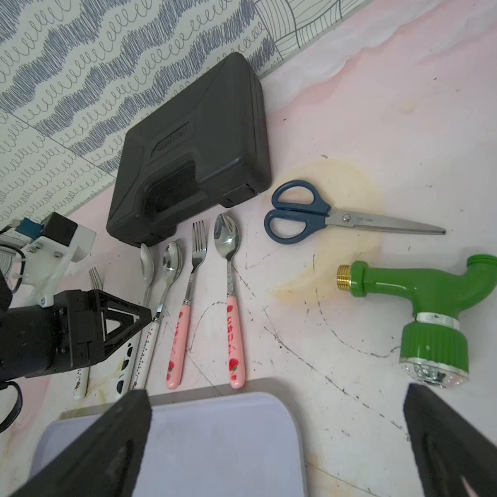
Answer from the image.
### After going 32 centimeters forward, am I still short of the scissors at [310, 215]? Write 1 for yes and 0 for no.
0

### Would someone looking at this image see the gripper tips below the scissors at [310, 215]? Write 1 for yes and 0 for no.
1

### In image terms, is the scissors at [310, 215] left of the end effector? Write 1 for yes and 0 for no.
0

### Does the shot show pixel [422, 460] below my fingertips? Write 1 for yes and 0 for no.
1

